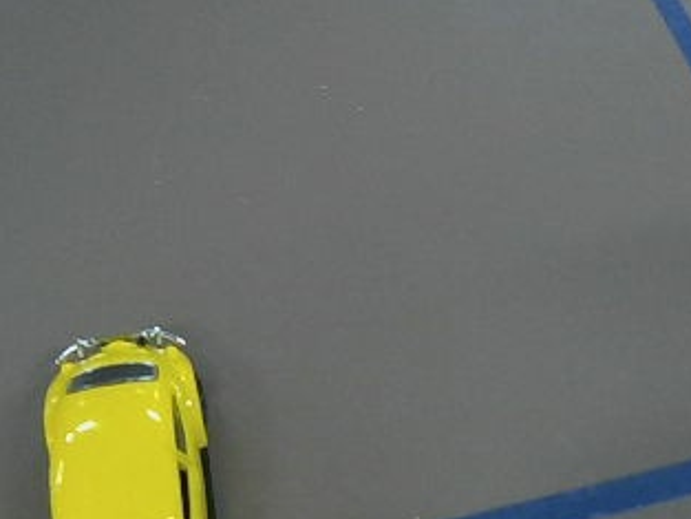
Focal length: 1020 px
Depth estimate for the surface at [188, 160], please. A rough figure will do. about 37 cm
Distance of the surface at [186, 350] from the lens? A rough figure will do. about 33 cm
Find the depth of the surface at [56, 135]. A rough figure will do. about 38 cm
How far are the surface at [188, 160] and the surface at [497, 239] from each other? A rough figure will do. about 12 cm
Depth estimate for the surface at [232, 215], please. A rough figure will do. about 36 cm
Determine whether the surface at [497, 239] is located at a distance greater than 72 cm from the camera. no
